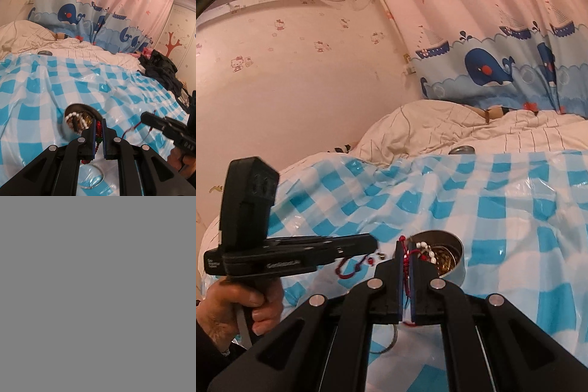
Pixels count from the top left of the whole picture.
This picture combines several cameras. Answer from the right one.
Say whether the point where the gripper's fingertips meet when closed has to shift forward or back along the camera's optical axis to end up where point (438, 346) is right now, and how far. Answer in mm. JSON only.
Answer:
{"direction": "forward", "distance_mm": 22}

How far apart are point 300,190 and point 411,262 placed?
17.59 inches

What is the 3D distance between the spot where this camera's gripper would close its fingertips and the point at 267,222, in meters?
0.154

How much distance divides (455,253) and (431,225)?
0.355 feet

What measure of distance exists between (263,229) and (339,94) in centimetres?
100.9

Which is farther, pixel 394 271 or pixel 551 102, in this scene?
pixel 551 102

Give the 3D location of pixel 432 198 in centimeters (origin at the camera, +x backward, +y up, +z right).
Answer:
(-39.8, -0.5, 8.7)

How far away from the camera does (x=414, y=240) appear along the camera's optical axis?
27.7 centimetres

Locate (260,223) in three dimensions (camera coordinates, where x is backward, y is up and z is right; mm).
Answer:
(-149, -26, -132)

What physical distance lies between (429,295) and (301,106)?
990 mm

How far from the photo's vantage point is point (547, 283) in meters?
0.133

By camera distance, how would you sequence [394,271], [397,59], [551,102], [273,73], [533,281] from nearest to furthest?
[394,271] < [533,281] < [551,102] < [273,73] < [397,59]

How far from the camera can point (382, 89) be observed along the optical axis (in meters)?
1.155

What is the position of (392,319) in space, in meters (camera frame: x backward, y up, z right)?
(-0.066, -0.052, -0.001)

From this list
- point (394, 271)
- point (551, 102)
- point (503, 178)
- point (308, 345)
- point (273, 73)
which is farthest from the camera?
point (273, 73)

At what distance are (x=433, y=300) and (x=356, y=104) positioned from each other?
3.766 ft

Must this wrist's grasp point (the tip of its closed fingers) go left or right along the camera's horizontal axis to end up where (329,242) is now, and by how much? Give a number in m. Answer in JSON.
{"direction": "left", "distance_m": 0.065}

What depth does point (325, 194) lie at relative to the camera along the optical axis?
506 mm

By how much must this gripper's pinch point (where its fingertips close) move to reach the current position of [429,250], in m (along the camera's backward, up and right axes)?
(-0.126, -0.036, 0.042)

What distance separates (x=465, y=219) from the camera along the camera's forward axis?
1.040 feet

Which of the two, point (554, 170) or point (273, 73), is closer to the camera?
point (554, 170)

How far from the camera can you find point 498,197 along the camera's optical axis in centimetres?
31.8

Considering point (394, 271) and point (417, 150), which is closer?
point (394, 271)

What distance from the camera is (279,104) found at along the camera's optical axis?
699mm

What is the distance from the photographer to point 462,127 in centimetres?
83.9

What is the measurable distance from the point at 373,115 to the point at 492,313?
120.6cm

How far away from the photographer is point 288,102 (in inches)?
28.72
